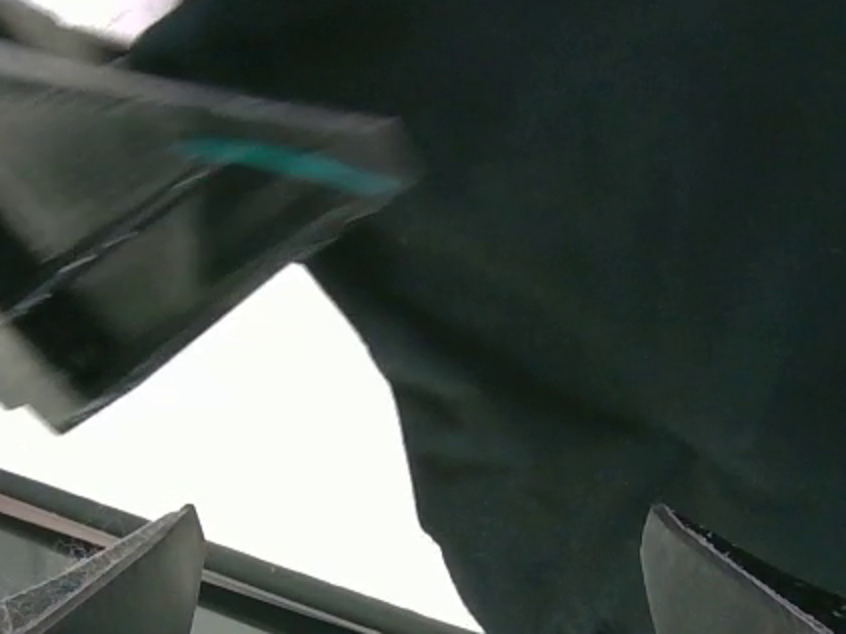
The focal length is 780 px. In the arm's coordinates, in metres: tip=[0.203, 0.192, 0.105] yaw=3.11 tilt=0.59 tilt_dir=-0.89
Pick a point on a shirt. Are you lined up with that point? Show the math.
Shirt: at (695, 299)
Going straight down, the gripper lands at: (535, 387)
Gap right in the image ≈ 0.038 m
Gap up in the image ≈ 0.028 m
Image right, in the arm's axes = (cos(yaw), sin(yaw)) = (cos(3.11), sin(3.11)) = (-1.000, 0.032)
Image up, in the arm's axes = (-sin(yaw), cos(yaw)) = (-0.032, -1.000)
Move = gap right × image right + gap up × image up = 0.038 × (-1.000, 0.032) + 0.028 × (-0.032, -1.000) = (-0.039, -0.027) m
Target = tip + move = (0.203, 0.192) + (-0.039, -0.027) = (0.164, 0.165) m
Length of the move = √((-0.039)² + (-0.027)²) = 0.047 m
Lined up (within 0.02 m)? 0.047 ≥ 0.02, so no
